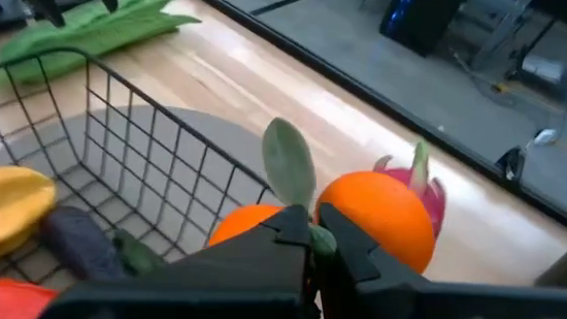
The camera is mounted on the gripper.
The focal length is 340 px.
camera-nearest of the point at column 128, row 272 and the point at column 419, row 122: the point at column 128, row 272
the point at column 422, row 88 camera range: 91.9 in
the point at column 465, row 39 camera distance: 120.2 in
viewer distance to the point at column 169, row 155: 15.4 in
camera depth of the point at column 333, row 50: 96.7 in
